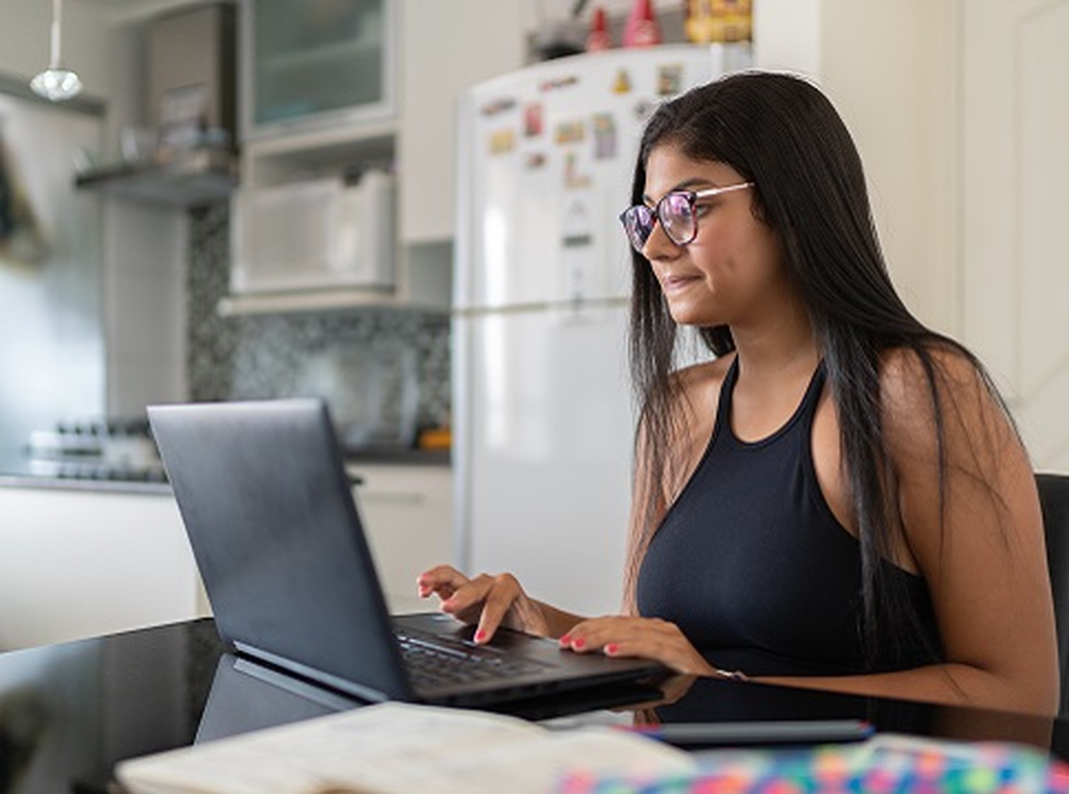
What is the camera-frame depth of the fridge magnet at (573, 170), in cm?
305.5
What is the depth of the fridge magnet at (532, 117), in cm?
315.6
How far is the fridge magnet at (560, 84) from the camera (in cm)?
310.2
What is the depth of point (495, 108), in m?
3.250
